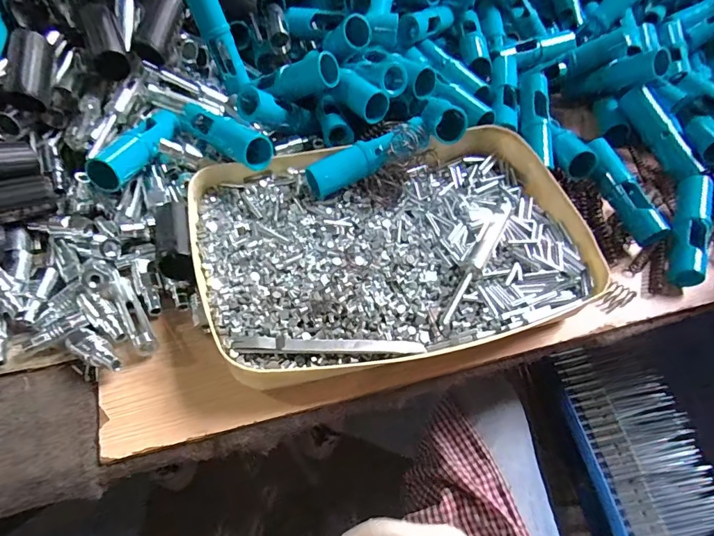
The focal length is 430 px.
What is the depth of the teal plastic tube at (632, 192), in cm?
43.2
